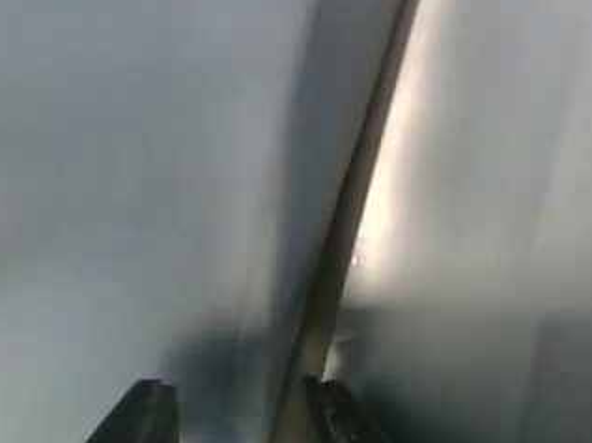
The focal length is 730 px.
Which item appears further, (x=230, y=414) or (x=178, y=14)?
(x=230, y=414)

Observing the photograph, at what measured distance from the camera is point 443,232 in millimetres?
90

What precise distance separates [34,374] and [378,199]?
0.05 m

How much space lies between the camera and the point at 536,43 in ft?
0.26

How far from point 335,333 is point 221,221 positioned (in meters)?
0.02

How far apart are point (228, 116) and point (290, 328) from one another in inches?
1.24

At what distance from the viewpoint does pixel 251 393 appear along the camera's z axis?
101mm

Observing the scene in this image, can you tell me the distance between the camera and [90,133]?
3.23 inches

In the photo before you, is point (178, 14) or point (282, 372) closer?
point (178, 14)

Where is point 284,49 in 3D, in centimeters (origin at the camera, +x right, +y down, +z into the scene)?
(-0.1, -2.0, 8.4)

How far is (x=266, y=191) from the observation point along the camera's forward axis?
0.09 m

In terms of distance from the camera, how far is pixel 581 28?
7.7cm

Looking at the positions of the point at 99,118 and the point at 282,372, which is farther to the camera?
the point at 282,372

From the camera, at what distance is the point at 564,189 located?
8.0cm

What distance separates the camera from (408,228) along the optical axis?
93 millimetres

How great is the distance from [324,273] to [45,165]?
0.135ft

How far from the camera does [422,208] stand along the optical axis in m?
0.09

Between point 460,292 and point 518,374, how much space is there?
0.036 feet

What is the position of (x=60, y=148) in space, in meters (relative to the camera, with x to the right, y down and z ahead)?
(-0.027, -0.008, 0.082)

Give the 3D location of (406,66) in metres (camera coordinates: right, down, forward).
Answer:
(0.014, -0.020, 0.092)
